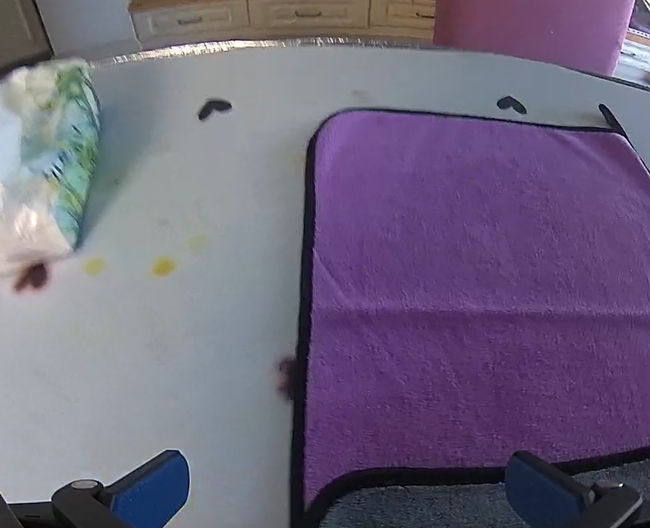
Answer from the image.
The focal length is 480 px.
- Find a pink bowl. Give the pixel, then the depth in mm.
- No pink bowl in view
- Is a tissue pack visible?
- Yes
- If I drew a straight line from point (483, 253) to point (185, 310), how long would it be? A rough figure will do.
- 182 millimetres
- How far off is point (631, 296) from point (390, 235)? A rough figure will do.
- 166 millimetres
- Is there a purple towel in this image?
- Yes
